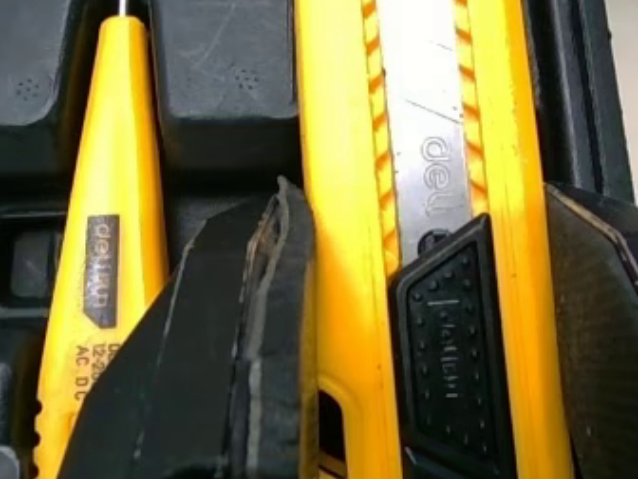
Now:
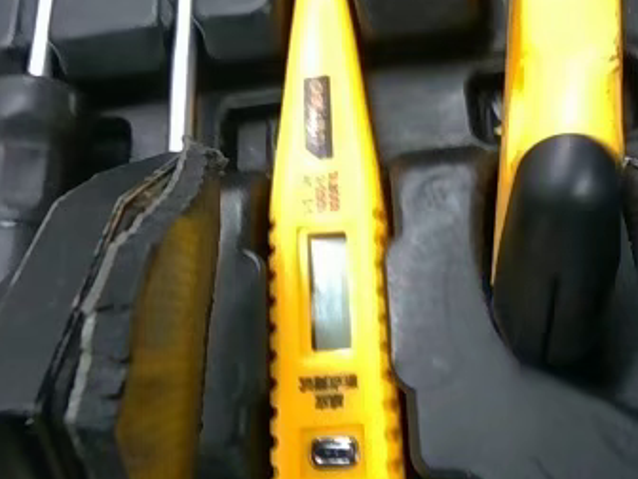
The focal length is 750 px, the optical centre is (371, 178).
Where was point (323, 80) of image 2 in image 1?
[111, 220]
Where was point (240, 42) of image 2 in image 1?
[14, 156]
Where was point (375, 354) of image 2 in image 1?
out of view
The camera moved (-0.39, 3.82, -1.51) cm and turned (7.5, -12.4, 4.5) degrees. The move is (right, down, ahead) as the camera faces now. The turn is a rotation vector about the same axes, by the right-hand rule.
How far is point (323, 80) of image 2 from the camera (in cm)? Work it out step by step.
In image 1: (111, 220)
Lens distortion: small
With the camera's turn undone = (111, 220) rotated by (-7.5, 12.4, -4.5) degrees = (288, 329)
Parallax in y = 329 − 80 = 249 px
Pixels from centre = 329 − 178 = 151 px
Depth = (focal length × move down − pixels from centre × move ahead) ÷ parallax = (750 × 3.82 − 151 × (-1.51)) ÷ 249 = (2865 − (-228.01)) ÷ 249 = 3093.01 ÷ 249 = 12.4 cm
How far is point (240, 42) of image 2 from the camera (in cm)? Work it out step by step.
In image 1: (14, 156)
Lens distortion: small
With the camera's turn undone = (14, 156) rotated by (-7.5, 12.4, -4.5) degrees = (199, 273)
Parallax in y = 273 − 42 = 231 px
Pixels from centre = 273 − 178 = 95 px
Depth = (focal length × move down − pixels from centre × move ahead) ÷ parallax = (750 × 3.82 − 95 × (-1.51)) ÷ 231 = (2865 − (-143.45)) ÷ 231 = 3008.45 ÷ 231 = 13.0 cm
